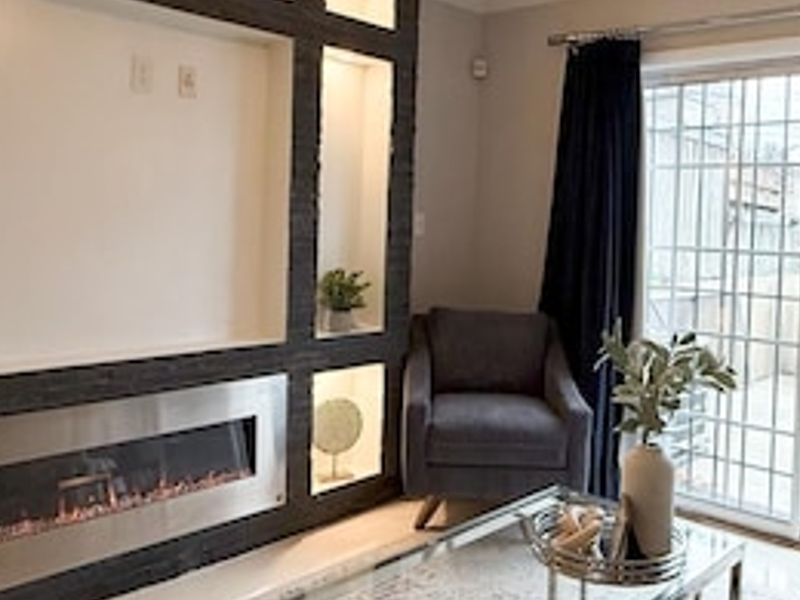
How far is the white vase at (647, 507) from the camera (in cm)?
216.2
